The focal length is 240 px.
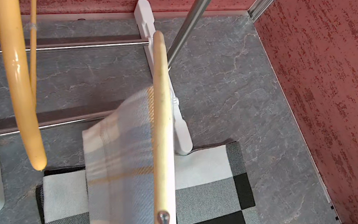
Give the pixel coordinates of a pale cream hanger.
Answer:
(162, 134)

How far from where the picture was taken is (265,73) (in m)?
0.770

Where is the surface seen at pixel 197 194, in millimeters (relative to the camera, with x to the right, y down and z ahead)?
(41, 175, 540)

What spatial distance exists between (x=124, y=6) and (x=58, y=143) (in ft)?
1.243

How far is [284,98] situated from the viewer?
2.507ft

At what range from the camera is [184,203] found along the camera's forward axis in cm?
52.1

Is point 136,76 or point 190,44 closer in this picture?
point 136,76

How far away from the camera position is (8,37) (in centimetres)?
13.6

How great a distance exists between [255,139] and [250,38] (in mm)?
326

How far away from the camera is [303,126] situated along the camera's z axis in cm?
79.8

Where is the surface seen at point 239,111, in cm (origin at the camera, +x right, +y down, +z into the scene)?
(16.9, -0.1, 68.0)

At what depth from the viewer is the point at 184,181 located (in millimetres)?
538

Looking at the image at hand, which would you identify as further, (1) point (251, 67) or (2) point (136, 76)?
(1) point (251, 67)

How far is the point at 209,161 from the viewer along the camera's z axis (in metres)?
0.577

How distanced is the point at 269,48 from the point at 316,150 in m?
0.360

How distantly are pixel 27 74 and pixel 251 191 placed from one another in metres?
0.562

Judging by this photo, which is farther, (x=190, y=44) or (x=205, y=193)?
(x=190, y=44)

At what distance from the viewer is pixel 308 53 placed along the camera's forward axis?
742 millimetres

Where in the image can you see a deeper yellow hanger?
[9,16]
